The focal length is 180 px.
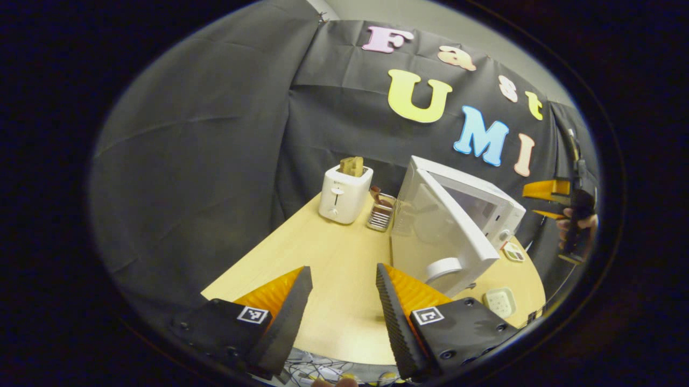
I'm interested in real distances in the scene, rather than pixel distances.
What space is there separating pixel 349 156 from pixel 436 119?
53.4cm

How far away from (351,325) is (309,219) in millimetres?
402

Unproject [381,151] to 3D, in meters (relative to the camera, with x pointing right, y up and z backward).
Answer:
(0.195, 0.262, -0.848)

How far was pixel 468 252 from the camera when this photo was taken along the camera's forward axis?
15.1 cm

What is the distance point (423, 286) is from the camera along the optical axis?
0.10 meters

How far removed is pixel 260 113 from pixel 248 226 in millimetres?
669

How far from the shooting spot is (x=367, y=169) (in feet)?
2.23

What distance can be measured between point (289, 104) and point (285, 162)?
388 millimetres

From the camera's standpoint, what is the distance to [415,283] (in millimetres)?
101

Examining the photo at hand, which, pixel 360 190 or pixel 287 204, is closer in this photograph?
pixel 360 190

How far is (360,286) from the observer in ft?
1.16

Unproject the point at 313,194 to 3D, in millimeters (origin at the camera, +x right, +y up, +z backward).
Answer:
(-185, 10, -1021)

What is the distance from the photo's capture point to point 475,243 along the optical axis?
0.480 feet

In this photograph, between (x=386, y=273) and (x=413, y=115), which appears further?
(x=413, y=115)

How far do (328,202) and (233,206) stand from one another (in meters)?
0.50

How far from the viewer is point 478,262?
127 millimetres

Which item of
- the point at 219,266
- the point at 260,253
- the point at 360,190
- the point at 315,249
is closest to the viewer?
the point at 260,253

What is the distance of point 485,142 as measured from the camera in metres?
0.70

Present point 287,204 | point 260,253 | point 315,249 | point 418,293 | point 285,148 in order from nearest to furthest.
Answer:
point 418,293 → point 260,253 → point 315,249 → point 285,148 → point 287,204

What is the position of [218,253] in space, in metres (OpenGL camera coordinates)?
(-0.625, -0.329, -0.641)

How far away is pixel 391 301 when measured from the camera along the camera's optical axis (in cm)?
8.3

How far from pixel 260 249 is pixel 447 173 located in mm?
620

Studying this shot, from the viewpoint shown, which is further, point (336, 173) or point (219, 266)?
point (219, 266)
